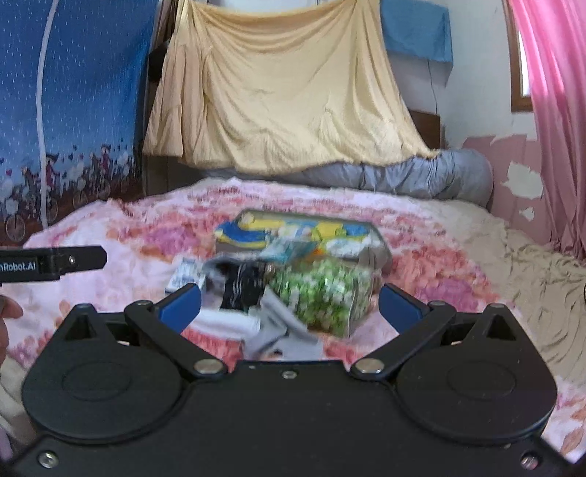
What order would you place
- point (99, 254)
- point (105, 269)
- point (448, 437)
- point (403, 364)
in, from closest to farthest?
point (448, 437)
point (403, 364)
point (99, 254)
point (105, 269)

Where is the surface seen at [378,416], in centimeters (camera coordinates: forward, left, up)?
(4.5, -1.7, -3.4)

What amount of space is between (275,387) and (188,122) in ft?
5.141

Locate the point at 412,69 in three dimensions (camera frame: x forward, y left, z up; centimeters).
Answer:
(165.1, -92.3, 139.6)

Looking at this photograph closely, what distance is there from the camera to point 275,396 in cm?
5.2

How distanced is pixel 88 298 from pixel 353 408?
0.360 meters

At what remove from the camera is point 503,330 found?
0.074 metres

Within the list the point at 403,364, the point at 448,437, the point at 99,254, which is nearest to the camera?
the point at 448,437

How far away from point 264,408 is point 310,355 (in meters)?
0.270

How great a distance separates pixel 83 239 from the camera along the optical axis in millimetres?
380

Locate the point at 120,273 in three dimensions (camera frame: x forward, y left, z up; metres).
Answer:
(0.365, 0.275, -0.041)

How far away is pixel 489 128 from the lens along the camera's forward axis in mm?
1188

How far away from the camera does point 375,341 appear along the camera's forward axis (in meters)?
0.354

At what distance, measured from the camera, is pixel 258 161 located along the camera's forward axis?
4.530ft

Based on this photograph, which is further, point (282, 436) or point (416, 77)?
point (416, 77)

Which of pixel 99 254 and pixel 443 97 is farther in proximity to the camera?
pixel 443 97

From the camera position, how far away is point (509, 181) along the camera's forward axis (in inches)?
40.38

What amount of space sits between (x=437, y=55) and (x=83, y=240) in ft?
8.052

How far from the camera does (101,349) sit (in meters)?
0.057

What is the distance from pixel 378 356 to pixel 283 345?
10.46 inches

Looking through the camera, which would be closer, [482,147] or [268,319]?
[268,319]

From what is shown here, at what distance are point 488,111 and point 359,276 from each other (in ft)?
5.227

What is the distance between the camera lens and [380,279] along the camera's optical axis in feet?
1.515
